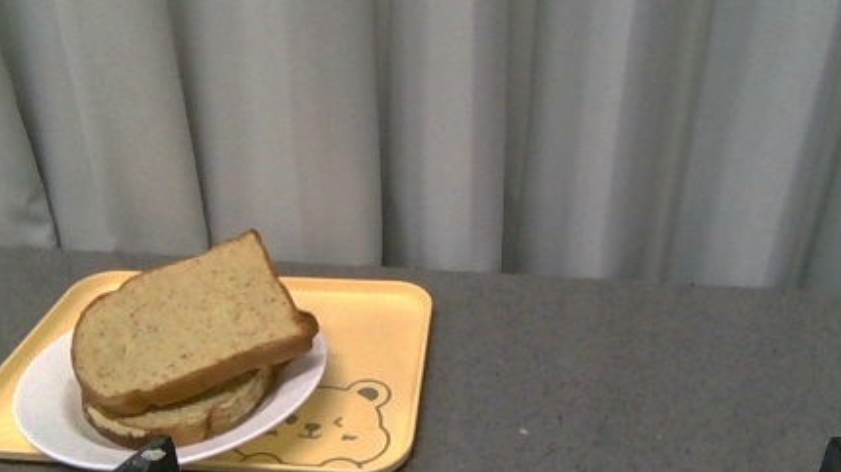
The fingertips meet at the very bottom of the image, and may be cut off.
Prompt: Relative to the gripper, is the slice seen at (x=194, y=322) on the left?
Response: Yes

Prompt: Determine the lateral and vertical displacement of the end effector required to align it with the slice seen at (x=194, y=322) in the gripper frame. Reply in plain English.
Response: You'd move 0.151 m left and 0.199 m down.

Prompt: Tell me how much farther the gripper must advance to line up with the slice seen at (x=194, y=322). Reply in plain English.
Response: 0.337 m in the pointing direction.

